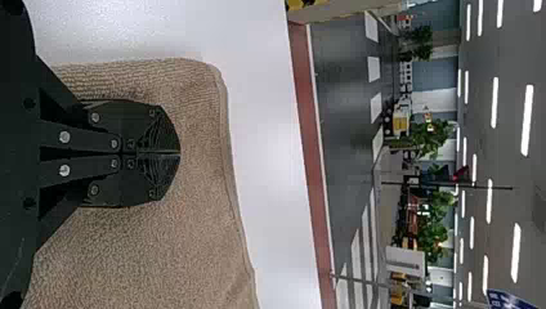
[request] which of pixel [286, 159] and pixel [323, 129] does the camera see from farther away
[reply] Pixel [323, 129]
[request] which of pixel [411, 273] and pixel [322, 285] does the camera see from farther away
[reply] Pixel [411, 273]
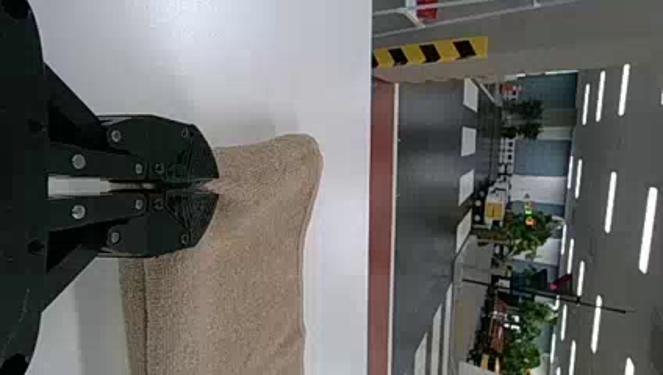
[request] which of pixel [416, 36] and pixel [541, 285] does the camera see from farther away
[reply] Pixel [541, 285]
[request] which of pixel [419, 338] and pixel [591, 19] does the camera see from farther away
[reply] Pixel [419, 338]
